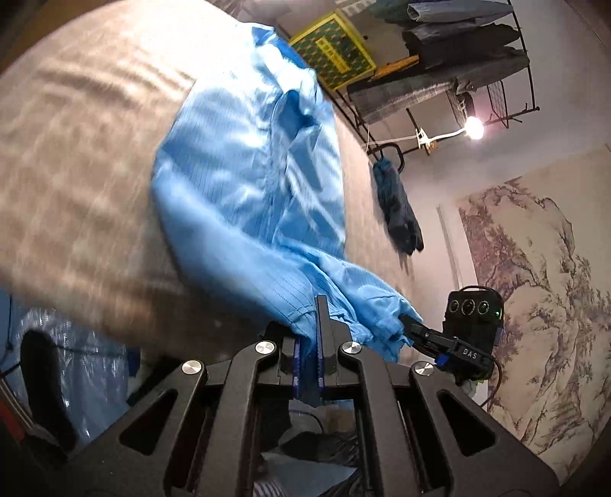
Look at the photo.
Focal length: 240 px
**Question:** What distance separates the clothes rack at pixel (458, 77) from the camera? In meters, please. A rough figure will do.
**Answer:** approx. 0.64 meters

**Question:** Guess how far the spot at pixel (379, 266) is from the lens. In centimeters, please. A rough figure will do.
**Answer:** approx. 60 centimeters

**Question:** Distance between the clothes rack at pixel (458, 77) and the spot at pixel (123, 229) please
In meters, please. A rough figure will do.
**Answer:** approx. 1.15 meters

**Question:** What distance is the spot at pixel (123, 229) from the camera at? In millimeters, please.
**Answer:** approx. 145 millimeters

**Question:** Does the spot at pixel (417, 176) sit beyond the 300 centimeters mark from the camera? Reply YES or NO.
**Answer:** NO

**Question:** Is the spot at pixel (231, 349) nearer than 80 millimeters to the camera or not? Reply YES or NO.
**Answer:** NO

